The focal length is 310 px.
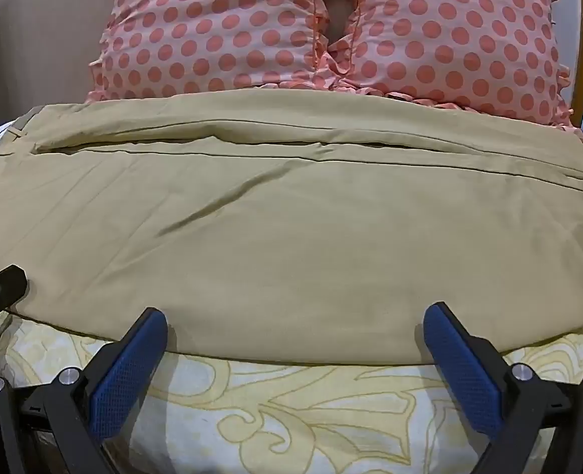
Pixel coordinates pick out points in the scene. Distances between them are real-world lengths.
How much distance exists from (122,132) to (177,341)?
260 millimetres

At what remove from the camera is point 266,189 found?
0.638 ft

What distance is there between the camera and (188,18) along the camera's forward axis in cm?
39.6

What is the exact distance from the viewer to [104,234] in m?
0.16

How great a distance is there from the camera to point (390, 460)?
7.2 cm

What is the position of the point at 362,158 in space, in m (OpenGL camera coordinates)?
(0.055, 0.061, -0.230)

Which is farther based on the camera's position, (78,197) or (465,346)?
(78,197)

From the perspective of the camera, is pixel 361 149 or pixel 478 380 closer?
pixel 478 380

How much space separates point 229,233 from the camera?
0.531 feet

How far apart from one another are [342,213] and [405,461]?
135mm

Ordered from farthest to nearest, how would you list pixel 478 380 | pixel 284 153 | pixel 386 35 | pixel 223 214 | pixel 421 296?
pixel 386 35 → pixel 284 153 → pixel 223 214 → pixel 421 296 → pixel 478 380

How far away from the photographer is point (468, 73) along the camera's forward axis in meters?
0.35

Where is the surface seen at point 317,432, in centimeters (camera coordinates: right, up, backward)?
(0.8, -6.1, -8.2)

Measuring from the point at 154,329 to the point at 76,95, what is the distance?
2.701 ft

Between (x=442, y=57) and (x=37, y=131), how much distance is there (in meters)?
0.68

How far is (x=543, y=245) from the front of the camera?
137mm

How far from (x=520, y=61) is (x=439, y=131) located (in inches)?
10.17

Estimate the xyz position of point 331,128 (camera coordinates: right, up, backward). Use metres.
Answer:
(0.035, 0.095, -0.257)

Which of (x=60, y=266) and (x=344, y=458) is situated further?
(x=60, y=266)

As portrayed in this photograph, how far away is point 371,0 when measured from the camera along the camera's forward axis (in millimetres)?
374

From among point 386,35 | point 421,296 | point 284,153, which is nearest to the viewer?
point 421,296

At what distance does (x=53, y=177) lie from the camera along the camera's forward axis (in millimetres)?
229

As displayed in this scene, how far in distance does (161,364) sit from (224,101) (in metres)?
0.27
